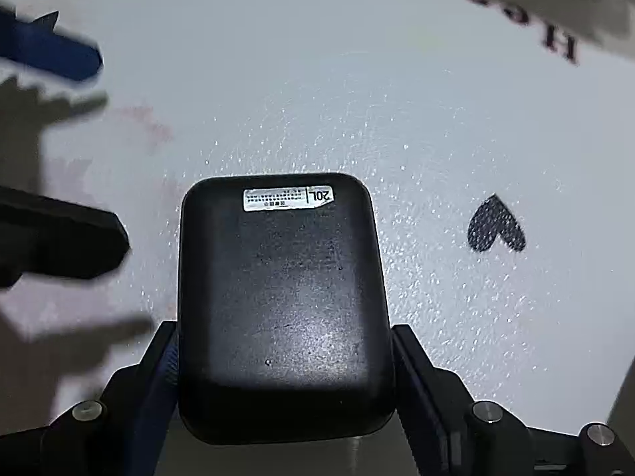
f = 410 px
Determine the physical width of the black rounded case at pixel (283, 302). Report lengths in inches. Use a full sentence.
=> From the image, the width of the black rounded case at pixel (283, 302) is estimated at 2.3 inches.
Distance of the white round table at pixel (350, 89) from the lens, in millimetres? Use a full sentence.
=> The depth of the white round table at pixel (350, 89) is 167 millimetres.
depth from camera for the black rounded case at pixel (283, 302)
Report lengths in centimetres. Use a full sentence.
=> The distance between the lens and the black rounded case at pixel (283, 302) is 10.9 centimetres.
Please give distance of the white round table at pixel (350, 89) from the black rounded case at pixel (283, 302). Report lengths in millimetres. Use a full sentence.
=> The distance separating the white round table at pixel (350, 89) and the black rounded case at pixel (283, 302) is roughly 101 millimetres.
